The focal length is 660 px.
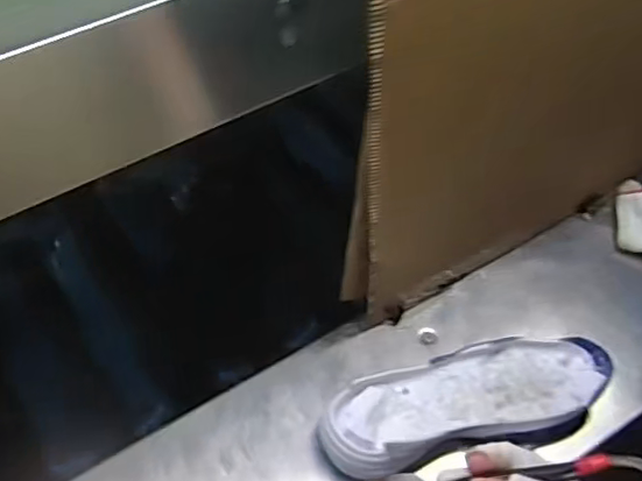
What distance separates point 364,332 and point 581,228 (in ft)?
1.022

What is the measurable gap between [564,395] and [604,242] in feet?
0.782

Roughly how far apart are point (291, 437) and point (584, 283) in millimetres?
382

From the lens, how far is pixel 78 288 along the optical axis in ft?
2.670

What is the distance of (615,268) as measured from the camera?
782mm

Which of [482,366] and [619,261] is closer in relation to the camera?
[482,366]

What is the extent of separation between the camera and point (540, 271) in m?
0.794

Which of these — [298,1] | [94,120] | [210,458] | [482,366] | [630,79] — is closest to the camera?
[298,1]

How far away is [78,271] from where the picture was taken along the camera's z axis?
2.718ft

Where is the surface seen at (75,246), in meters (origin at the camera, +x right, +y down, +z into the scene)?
(-0.323, 0.008, 0.849)

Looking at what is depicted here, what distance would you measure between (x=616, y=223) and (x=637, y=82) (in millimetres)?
284

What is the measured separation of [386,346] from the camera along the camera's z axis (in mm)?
715

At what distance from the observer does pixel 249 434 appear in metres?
0.635

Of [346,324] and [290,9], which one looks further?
[346,324]

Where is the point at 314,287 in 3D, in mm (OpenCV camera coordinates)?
(-9, 53, 757)

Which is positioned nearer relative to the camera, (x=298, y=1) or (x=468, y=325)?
(x=298, y=1)

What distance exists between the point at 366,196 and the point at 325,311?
0.719 feet

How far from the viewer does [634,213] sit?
0.850 meters

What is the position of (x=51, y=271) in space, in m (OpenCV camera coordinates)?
(-0.346, 0.040, 0.829)

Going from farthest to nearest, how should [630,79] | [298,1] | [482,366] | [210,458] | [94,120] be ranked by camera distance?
[630,79]
[94,120]
[482,366]
[210,458]
[298,1]

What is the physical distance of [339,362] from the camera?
68.6 centimetres

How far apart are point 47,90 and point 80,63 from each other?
0.168 feet

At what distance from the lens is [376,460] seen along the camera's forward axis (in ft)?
1.897
